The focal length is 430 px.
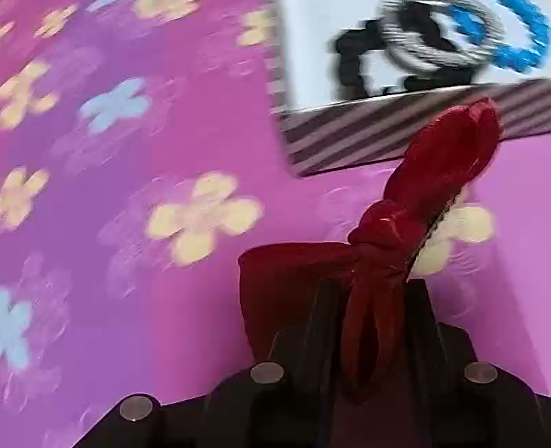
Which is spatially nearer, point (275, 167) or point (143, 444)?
point (143, 444)

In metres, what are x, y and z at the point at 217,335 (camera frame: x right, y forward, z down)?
(-0.021, 0.145, 0.038)

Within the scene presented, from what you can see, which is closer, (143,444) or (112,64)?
(143,444)

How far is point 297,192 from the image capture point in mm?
162

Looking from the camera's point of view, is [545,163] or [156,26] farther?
[156,26]

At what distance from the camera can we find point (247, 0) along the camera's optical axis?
0.739 feet

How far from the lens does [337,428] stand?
0.12m

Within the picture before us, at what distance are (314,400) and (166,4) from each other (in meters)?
0.24

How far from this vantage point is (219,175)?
0.569ft

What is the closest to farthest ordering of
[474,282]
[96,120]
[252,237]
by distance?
[474,282] → [252,237] → [96,120]

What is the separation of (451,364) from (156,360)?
104 millimetres

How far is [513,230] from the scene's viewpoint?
0.14 metres

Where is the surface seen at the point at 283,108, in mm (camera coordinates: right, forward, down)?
(2, 132, -36)

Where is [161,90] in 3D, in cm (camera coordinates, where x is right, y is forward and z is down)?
(-6.0, 20.5, -6.5)

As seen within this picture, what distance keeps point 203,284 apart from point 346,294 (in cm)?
6.2

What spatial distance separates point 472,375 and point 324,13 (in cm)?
19.0

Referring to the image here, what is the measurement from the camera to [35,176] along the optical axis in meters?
0.20

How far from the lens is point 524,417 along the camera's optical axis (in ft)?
0.20

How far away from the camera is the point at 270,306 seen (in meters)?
0.13

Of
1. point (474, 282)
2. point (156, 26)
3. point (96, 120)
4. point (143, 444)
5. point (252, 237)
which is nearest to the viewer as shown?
point (143, 444)

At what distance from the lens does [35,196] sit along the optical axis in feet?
0.64

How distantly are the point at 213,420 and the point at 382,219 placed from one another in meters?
0.07

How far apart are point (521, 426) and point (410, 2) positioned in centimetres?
18.5
